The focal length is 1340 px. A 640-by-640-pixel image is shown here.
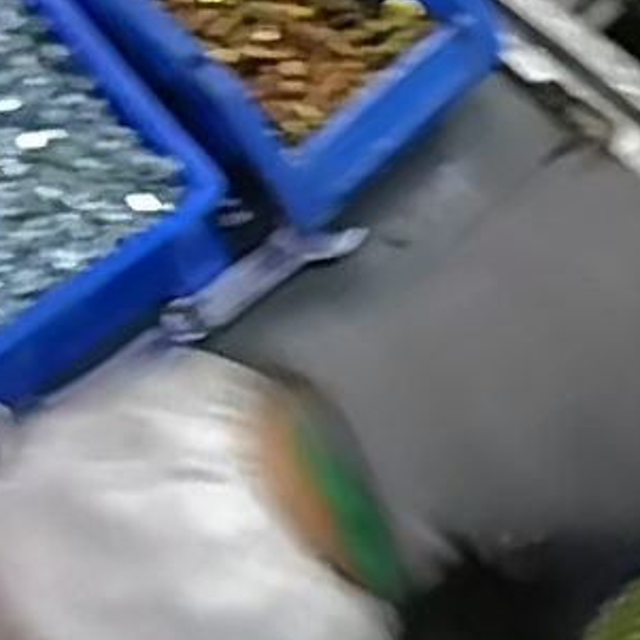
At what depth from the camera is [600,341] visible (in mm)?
283

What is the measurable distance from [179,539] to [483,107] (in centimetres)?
31.3

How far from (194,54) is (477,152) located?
5.28 inches

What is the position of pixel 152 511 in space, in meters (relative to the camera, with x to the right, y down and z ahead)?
(-0.033, 0.037, 0.267)

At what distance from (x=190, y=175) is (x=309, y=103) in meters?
0.071

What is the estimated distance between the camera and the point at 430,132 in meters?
0.528

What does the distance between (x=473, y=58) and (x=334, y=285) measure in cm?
10.2

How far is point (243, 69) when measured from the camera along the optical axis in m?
0.526

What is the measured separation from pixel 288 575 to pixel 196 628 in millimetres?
20

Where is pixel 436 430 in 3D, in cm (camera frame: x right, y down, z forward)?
(2.3, 2.1, 26.9)

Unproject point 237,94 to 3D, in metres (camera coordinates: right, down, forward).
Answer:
(-0.028, -0.077, 0.452)

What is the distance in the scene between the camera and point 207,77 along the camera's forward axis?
45.3 centimetres

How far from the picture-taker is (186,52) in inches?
17.99

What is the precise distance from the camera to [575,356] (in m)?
0.280

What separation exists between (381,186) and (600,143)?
88mm

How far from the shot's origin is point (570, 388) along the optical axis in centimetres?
27.8

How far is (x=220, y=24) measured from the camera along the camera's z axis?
54.1 centimetres

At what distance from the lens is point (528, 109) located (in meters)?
0.533
